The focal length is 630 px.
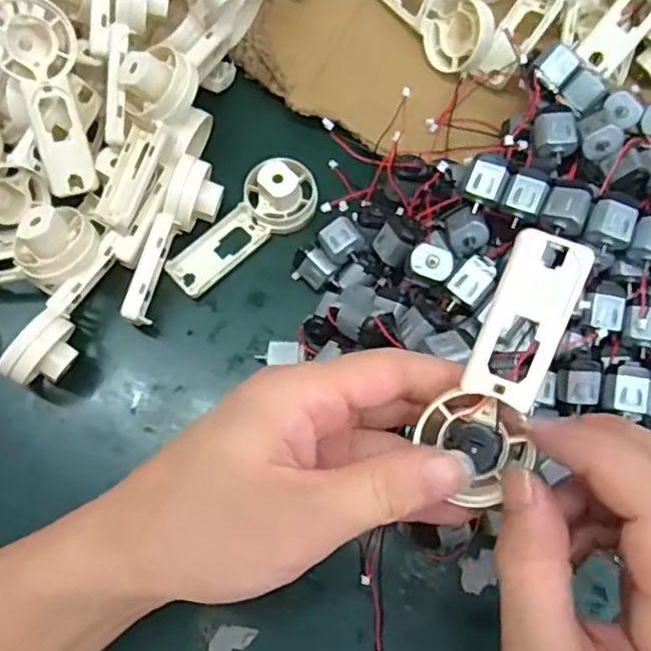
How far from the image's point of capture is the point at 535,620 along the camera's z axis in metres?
0.183

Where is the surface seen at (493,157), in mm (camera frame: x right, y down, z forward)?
(79, -79, 296)

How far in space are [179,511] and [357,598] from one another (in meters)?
0.142

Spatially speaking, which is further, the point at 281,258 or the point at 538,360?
the point at 281,258

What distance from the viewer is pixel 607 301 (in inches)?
11.26

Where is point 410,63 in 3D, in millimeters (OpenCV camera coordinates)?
(51, -157, 377)

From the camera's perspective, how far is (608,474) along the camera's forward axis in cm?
17.3

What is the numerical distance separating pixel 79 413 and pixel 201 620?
0.120 meters

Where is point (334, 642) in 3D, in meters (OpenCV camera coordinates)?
(0.004, 0.149, 0.292)

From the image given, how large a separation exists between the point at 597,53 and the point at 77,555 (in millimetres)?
349

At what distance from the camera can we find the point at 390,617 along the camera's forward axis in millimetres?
296

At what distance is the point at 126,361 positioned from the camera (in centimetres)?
33.5

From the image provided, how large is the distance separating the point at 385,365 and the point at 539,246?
0.064 metres

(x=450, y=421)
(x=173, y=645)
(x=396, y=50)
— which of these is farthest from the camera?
(x=396, y=50)

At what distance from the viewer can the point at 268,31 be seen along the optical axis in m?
0.380

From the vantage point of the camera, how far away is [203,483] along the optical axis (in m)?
0.193

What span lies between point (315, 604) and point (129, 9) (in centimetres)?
30.0

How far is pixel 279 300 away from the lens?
13.46 inches

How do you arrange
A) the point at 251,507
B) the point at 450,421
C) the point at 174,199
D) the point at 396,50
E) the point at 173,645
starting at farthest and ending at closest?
the point at 396,50 → the point at 174,199 → the point at 173,645 → the point at 450,421 → the point at 251,507

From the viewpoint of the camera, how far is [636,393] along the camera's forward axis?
27.6 centimetres

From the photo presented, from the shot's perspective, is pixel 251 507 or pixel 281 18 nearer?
pixel 251 507

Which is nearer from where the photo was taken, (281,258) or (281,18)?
(281,258)

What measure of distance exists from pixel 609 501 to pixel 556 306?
2.39 inches
